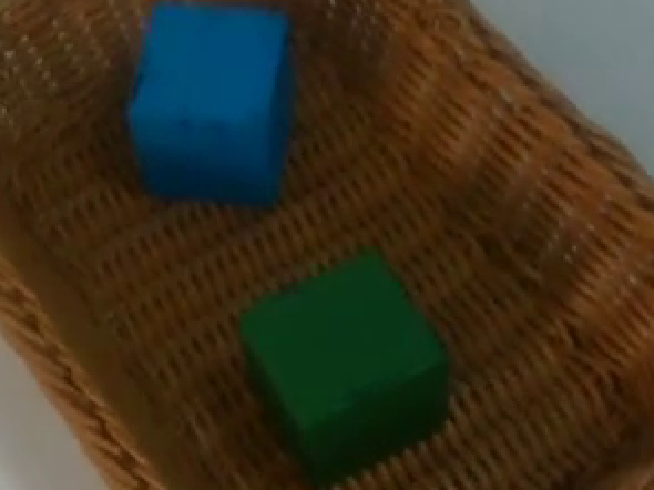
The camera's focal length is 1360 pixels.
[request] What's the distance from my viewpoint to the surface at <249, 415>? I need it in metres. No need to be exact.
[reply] 0.46 m
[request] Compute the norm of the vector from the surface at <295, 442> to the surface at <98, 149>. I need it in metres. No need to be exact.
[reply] 0.16 m
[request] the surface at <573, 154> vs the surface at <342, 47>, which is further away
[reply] the surface at <342, 47>
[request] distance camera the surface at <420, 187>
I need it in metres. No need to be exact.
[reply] 0.51 m
